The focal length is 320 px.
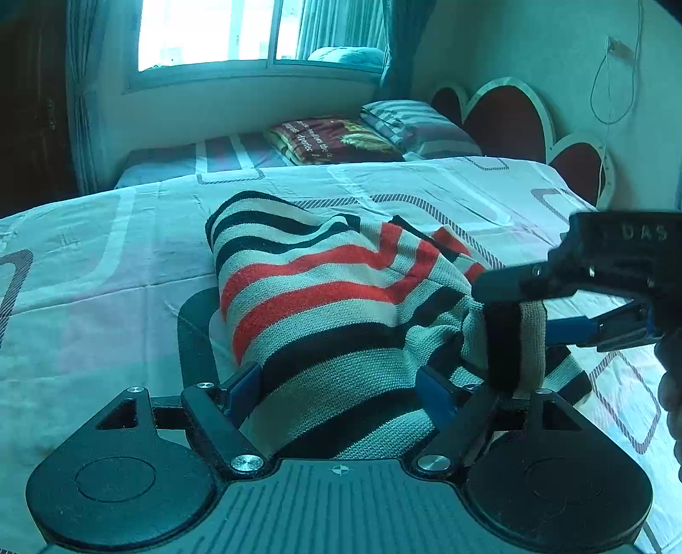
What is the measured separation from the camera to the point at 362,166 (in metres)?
0.556

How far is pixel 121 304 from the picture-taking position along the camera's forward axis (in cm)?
23.8

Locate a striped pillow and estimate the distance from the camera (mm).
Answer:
[418,126], 1381 mm

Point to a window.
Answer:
[255,33]

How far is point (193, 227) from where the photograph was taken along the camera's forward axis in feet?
1.122

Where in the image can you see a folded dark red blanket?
[333, 141]

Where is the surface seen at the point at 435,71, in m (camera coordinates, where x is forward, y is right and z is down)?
(1.766, 0.652, -1.565)

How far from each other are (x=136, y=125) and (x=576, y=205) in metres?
2.019

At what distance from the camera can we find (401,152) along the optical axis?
4.623 feet

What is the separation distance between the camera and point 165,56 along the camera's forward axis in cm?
127.1

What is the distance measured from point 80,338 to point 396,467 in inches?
10.79

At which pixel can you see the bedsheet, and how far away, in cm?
(106,277), 25.9 cm

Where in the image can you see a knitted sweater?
(323,298)

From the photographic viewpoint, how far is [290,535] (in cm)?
4.1

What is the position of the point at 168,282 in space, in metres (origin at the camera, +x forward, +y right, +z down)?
(0.269, -0.164, -0.012)

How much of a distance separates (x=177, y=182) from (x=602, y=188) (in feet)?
5.227

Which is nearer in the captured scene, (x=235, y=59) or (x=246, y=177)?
(x=246, y=177)

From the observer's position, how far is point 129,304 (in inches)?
9.45

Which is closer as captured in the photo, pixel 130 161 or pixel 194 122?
pixel 130 161

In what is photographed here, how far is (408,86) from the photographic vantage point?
177.8 centimetres

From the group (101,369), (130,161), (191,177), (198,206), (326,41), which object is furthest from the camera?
(326,41)

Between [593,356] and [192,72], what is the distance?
2018mm
